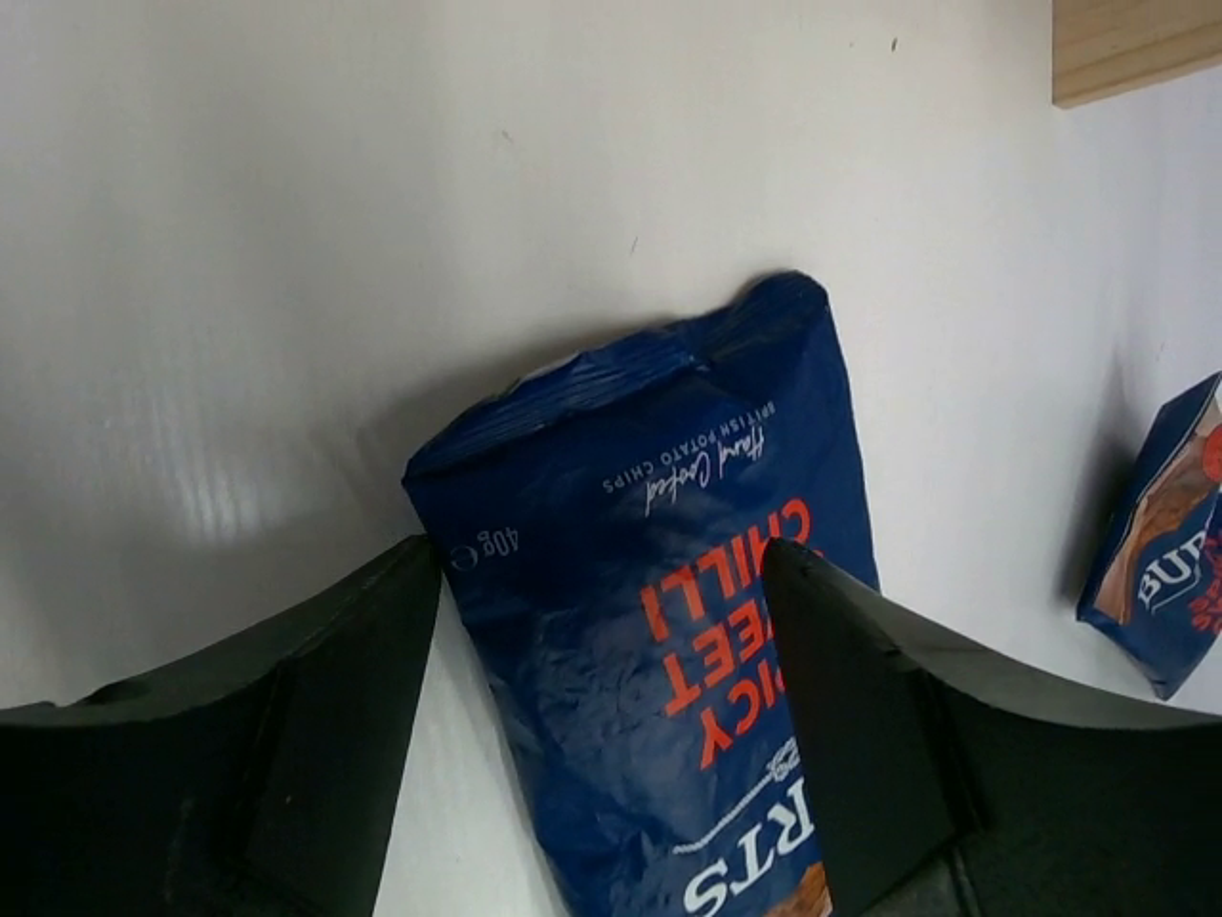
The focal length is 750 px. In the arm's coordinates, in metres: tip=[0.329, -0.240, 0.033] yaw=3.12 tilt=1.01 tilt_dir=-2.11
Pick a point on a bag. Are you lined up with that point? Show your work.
Bag: at (600, 505)
Going straight down, the gripper lands at: (591, 559)
Gap right in the image ~ 0.002 m
Gap up in the image ~ 0.011 m
Image right, in the arm's axes = (cos(yaw), sin(yaw)) = (cos(3.12), sin(3.12)) = (-1.000, 0.022)
Image up, in the arm's axes = (-sin(yaw), cos(yaw)) = (-0.022, -1.000)
Move = gap right * image right + gap up * image up = 0.002 * (-1.000, 0.022) + 0.011 * (-0.022, -1.000) = (-0.002, -0.011) m
New position = tip + move = (0.329, -0.240) + (-0.002, -0.011) = (0.327, -0.251) m
Distance to move = sqrt((-0.002)**2 + (-0.011)**2) = 0.011 m
Lined up (within 0.02 m)? 0.011 < 0.02, so yes
